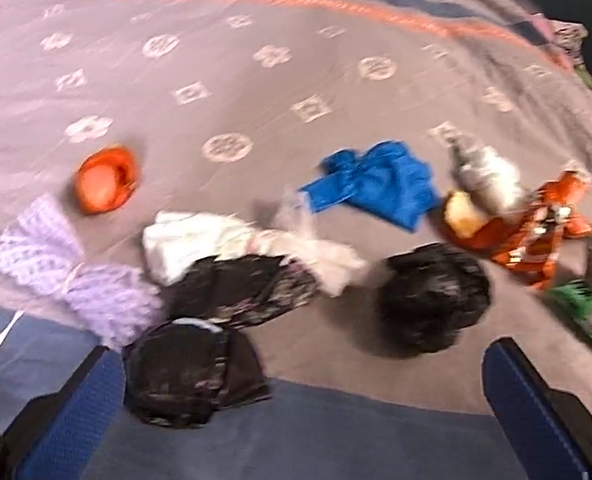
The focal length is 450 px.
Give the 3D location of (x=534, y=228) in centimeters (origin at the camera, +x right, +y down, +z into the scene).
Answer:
(18.7, -0.8, 32.2)

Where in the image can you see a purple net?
(65, 266)

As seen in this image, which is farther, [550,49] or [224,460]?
[550,49]

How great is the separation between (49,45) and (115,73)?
153 millimetres

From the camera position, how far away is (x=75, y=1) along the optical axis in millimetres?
635

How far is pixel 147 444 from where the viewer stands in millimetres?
214

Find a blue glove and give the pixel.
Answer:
(377, 181)

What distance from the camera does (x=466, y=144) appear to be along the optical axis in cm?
45.4

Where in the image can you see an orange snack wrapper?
(544, 229)

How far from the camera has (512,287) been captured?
1.059ft

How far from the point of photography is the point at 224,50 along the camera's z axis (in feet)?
1.78

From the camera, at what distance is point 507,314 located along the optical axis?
30.3 cm

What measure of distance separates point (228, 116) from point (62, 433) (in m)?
0.41

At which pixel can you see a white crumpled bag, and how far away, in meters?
[230, 240], 0.301 meters

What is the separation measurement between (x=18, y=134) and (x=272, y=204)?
0.28 m

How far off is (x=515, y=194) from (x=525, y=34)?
0.49 meters

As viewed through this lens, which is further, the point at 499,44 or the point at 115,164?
the point at 499,44

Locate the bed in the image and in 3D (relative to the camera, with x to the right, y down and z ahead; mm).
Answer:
[230,73], at (-79, -196, 507)

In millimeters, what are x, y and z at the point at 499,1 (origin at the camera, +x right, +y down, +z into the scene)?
(392, -456, 720)

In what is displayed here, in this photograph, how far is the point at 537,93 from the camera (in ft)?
1.71

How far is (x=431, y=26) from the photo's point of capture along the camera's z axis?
2.197 ft
